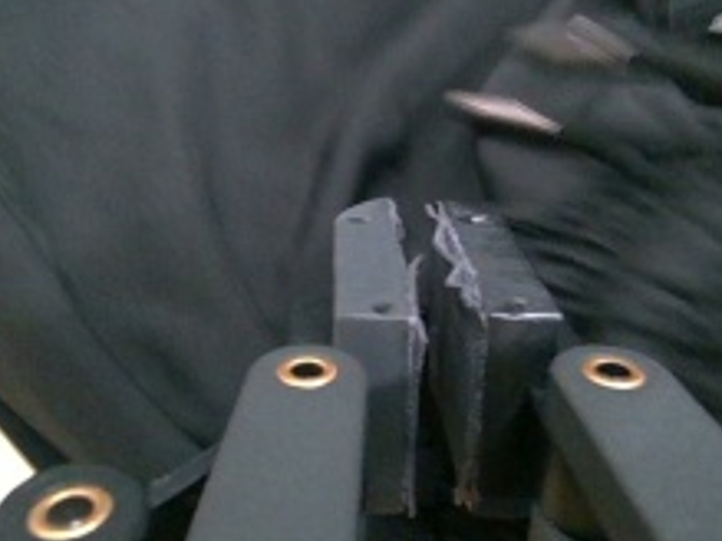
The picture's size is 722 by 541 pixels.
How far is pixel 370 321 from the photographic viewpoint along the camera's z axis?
0.081 metres

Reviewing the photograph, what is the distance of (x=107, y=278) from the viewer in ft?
0.462

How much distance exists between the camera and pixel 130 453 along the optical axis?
4.89 inches

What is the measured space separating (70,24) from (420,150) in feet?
0.307

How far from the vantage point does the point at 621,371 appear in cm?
7.4

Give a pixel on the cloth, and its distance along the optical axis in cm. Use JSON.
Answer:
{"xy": [54, 103], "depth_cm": 15.9}

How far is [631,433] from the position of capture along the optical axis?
6.4cm

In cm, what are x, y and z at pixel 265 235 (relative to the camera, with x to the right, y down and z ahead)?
(-2.3, -0.8, 16.8)

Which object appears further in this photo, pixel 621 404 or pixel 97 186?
pixel 97 186

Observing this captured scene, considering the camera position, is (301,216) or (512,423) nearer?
(512,423)

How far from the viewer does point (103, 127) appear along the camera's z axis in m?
0.161

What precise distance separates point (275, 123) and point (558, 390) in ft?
0.421

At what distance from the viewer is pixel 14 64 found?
0.524 ft

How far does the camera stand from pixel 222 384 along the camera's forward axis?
5.62 inches

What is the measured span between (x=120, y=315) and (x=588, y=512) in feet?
0.324

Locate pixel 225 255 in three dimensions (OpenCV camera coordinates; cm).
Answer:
(-3.1, -0.3, 16.0)

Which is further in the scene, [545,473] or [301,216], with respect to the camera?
[301,216]

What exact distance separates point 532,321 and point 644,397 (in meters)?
0.014
